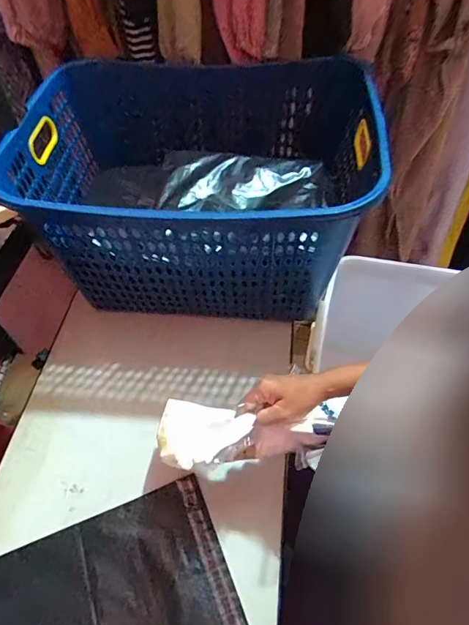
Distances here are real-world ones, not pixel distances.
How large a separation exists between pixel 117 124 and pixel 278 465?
28.02 inches

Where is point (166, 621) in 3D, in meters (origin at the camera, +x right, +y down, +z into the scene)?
(-0.086, 0.392, 0.495)

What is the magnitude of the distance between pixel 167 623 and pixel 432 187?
39.96 inches

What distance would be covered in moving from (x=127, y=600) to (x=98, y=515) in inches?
4.71

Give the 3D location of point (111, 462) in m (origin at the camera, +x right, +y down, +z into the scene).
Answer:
(-0.194, 0.237, 0.625)

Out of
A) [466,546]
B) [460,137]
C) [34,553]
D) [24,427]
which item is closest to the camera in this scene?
[466,546]

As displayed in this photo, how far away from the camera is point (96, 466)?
2.040 ft

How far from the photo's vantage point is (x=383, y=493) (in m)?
0.470

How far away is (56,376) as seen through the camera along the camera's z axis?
0.723 metres

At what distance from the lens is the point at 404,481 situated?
1.523 ft

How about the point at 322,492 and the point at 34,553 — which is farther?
the point at 34,553

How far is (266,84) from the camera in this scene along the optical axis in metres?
0.734

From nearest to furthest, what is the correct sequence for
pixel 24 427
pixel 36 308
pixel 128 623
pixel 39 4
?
1. pixel 128 623
2. pixel 24 427
3. pixel 39 4
4. pixel 36 308

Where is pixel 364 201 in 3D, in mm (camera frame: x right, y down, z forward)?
(155, -133, 502)

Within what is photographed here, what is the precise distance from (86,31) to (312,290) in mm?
674

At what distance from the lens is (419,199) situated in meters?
1.030

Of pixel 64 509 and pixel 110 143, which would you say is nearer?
pixel 64 509

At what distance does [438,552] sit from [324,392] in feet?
0.696

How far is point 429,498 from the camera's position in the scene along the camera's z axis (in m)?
0.457

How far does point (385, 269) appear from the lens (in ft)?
2.629

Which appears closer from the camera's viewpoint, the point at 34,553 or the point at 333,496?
the point at 333,496

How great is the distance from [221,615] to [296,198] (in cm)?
60.0

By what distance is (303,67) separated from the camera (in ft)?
2.424
